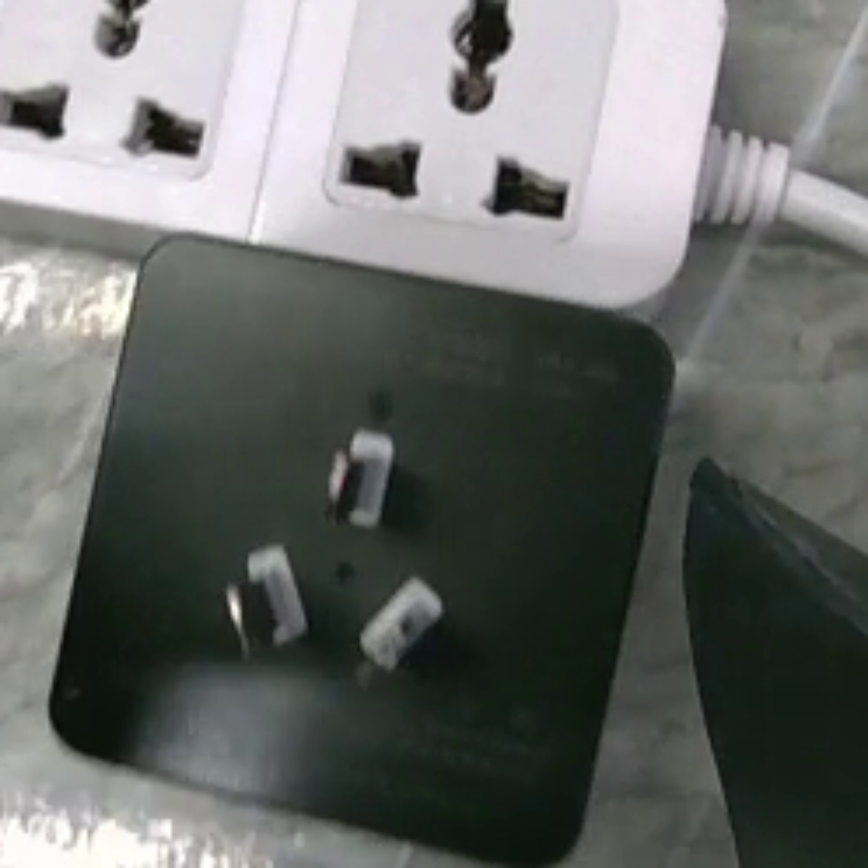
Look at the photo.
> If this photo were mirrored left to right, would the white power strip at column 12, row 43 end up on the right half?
yes
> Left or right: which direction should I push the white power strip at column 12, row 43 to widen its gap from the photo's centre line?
left
